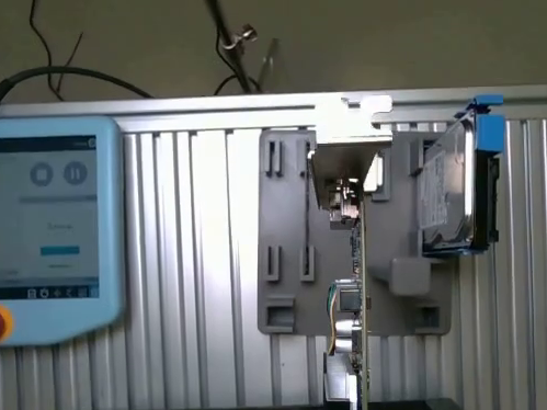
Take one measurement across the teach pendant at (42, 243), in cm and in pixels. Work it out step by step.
Actual size ≈ 22.8 cm
Edge pixels: (42, 117), (42, 344)
Size in pixels = 344 - 117 = 227 px
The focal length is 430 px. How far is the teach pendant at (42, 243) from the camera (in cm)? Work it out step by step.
Distance from the camera = focal length · actual size / size in pixels = 430 · 22.8 / 227 = 43.2 cm
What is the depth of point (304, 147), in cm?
44.1
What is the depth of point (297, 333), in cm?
46.3
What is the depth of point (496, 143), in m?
0.308
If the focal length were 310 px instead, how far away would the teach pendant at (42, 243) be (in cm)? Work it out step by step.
Distance from the camera = focal length · actual size / size in pixels = 310 · 22.8 / 227 = 31.1 cm
